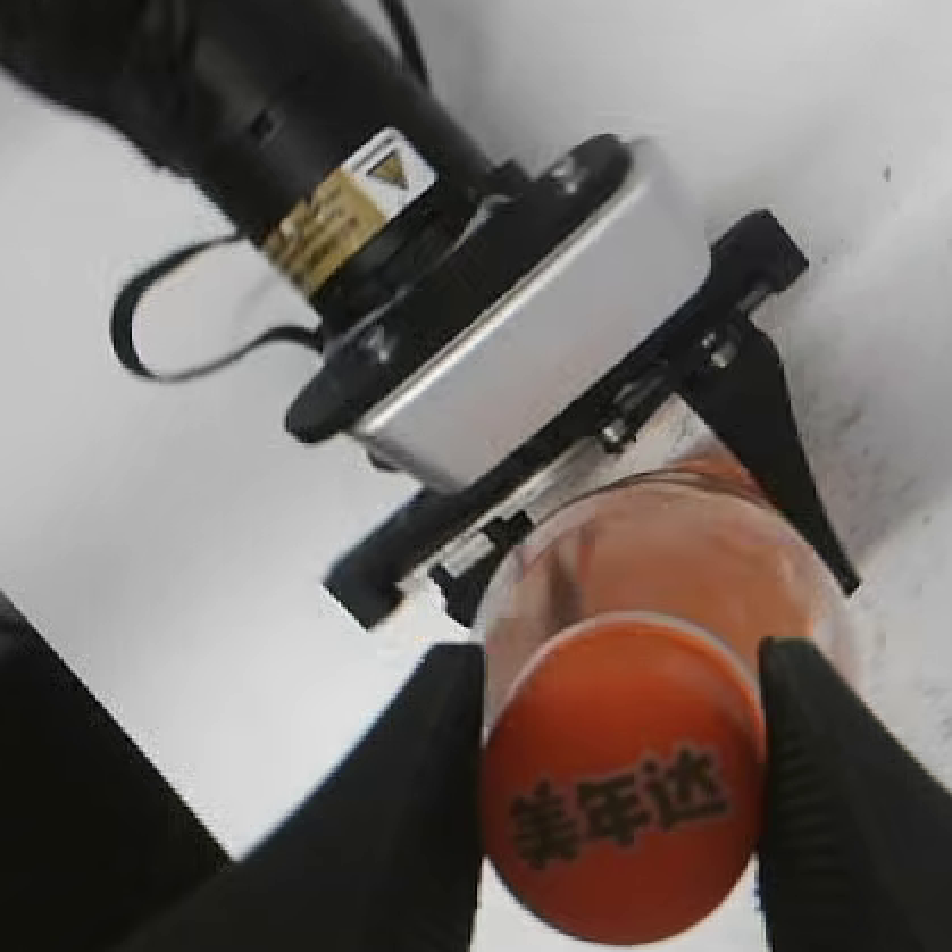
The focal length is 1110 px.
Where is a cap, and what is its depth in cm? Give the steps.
Location: (619, 809)
Edge pixels: (614, 943), (629, 614)
Apparent size = sqrt((629 - 614)**2 + (943 - 614)**2) = 329 px
True size ~ 3.0 cm
Distance from the camera = focal length * true size / apparent size = 1110 * 3.0 / 329 = 10.1 cm
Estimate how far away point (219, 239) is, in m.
0.348
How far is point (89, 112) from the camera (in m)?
0.234
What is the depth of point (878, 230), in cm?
32.6
